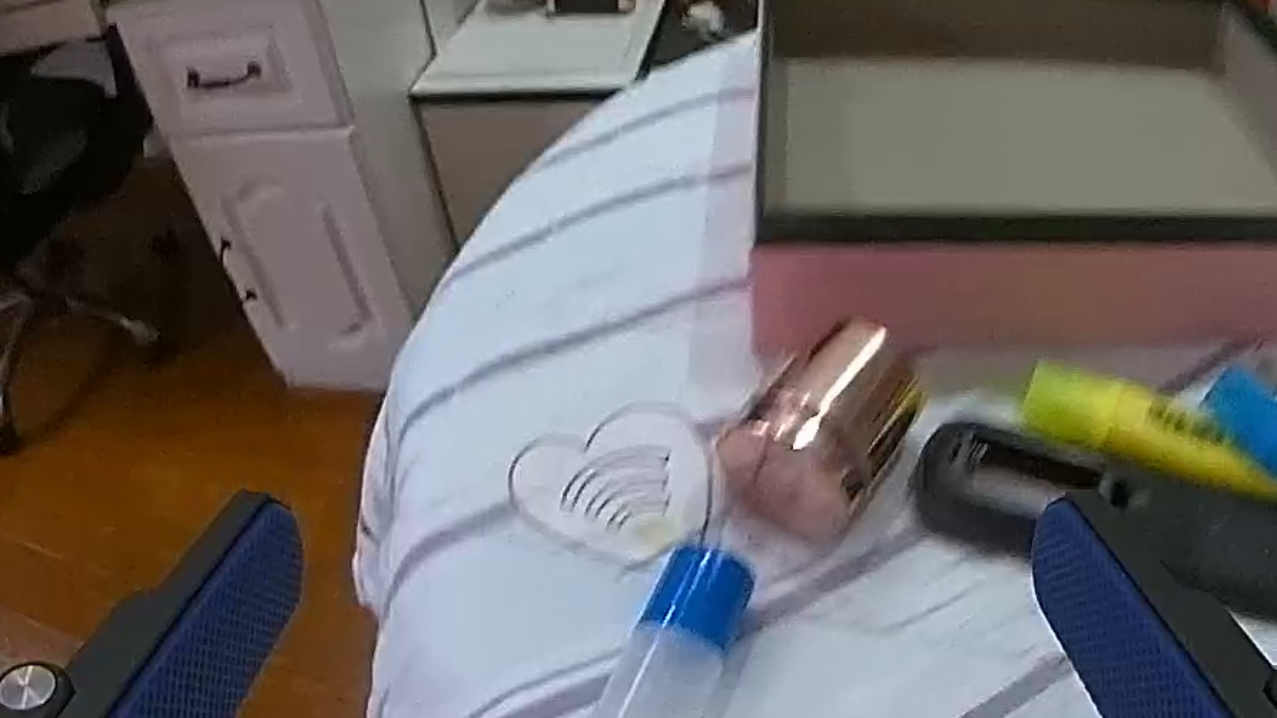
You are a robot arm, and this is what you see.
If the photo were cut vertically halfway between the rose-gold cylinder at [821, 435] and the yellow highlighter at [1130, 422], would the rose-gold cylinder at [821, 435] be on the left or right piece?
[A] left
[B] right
A
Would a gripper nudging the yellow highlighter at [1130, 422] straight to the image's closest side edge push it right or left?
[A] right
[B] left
A
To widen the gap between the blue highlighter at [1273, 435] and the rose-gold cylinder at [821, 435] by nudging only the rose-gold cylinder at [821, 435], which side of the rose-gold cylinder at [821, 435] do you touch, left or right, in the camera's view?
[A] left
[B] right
B
